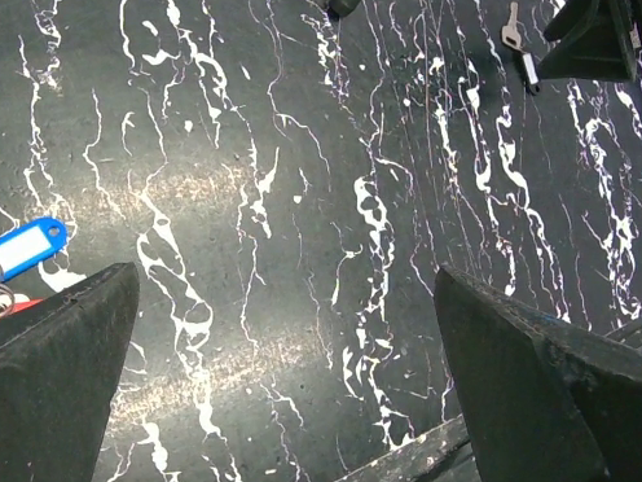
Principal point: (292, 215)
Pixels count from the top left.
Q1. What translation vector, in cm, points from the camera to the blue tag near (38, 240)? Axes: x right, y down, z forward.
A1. (-13.9, 1.4, 27.7)

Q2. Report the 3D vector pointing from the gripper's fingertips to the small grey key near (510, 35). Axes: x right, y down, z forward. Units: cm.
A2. (21.6, -19.4, 34.4)

